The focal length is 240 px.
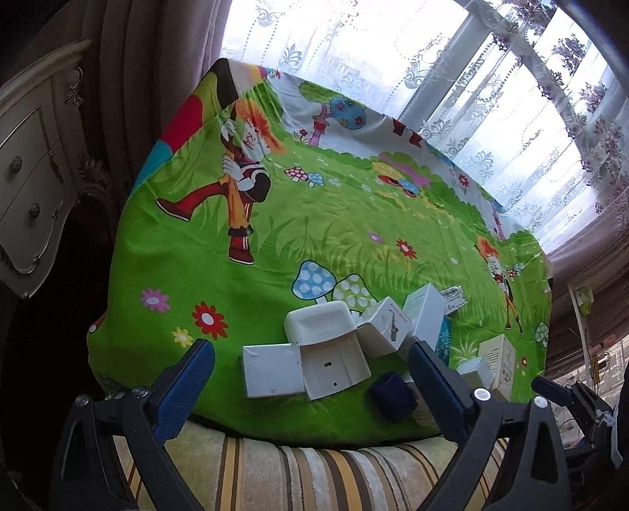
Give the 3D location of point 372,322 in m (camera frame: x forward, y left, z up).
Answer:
(0.207, -0.055, -0.045)

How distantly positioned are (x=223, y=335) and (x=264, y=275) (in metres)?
0.074

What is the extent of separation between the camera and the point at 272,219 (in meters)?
0.283

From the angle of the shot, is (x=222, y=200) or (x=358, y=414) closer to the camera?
(x=358, y=414)

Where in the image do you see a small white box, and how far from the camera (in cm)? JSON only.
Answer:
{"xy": [271, 370], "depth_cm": 16.7}

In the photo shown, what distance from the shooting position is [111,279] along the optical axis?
145 millimetres

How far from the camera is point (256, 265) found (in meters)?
0.244

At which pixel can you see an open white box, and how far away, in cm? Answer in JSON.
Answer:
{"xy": [326, 353], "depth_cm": 22.1}

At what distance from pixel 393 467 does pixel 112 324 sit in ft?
0.856

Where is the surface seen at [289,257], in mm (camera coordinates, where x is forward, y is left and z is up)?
(263, 23, 16)

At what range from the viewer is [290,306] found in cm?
23.3

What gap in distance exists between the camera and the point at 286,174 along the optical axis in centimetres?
33.7

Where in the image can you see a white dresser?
(28, 177)

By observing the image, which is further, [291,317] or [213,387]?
[291,317]

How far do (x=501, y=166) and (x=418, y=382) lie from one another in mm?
837

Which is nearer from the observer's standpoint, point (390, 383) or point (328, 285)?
point (390, 383)

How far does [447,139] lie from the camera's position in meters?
0.540

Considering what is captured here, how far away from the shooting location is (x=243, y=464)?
0.126 metres

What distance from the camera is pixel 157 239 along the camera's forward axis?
0.174 m

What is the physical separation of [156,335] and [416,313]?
0.249 meters
